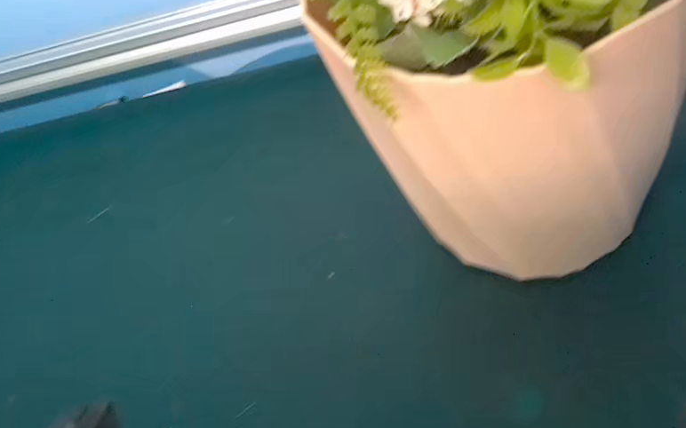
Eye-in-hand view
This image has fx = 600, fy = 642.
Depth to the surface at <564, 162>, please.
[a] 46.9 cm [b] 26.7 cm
b

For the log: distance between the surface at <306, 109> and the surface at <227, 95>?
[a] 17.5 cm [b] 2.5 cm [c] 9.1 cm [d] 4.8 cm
c

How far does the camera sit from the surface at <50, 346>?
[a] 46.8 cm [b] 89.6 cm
a

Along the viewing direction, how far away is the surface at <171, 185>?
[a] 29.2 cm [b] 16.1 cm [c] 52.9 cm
c

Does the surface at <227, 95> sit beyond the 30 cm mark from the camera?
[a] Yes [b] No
a

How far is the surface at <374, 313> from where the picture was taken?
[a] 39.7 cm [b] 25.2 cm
a

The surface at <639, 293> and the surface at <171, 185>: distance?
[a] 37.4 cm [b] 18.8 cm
a

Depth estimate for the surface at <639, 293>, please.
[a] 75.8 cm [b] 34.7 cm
b

